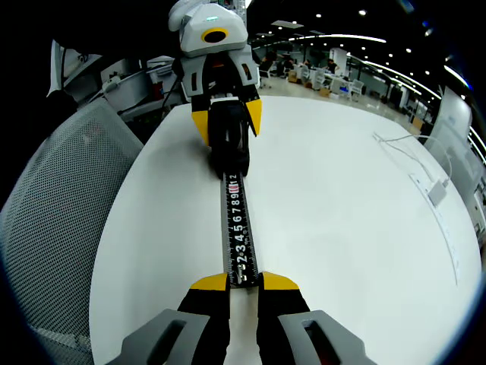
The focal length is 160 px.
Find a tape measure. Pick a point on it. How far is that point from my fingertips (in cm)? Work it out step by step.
Where the fingertips would meet: pixel (249, 267), depth: about 12.5 cm
Tape measure: pixel (241, 268), depth: about 11.8 cm
Forward = object depth - fingertip depth = 11.8 - 12.5 = -0.7 cm
Right of the fingertips: about -0.6 cm
Down from the fingertips: about -0.4 cm
Distance = sqrt(forward^2 + right^2 + down^2) = sqrt((-0.7)^2 + (-0.6)^2 + (-0.4)^2) = 1.0 cm
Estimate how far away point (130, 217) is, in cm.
16.6
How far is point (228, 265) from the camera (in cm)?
12.0
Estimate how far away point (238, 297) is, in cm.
11.2
